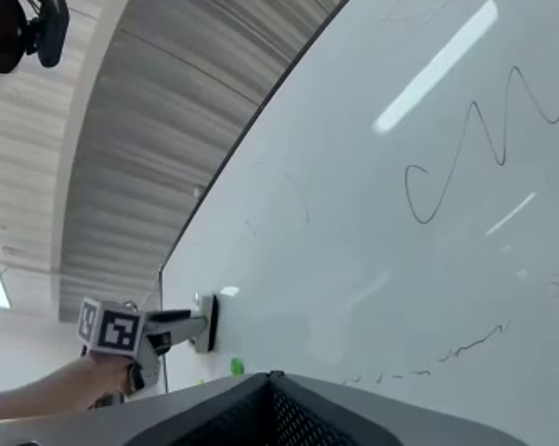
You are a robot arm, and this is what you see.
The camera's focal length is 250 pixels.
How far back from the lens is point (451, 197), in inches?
7.6 in

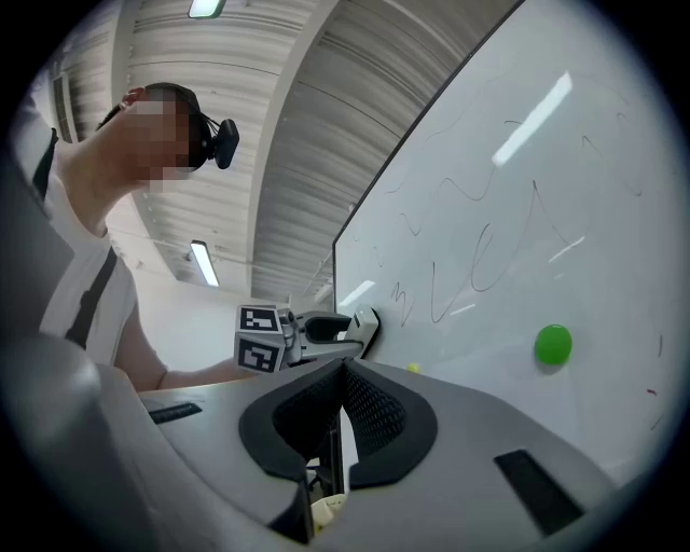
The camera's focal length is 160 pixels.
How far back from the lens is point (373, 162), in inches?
56.9 in

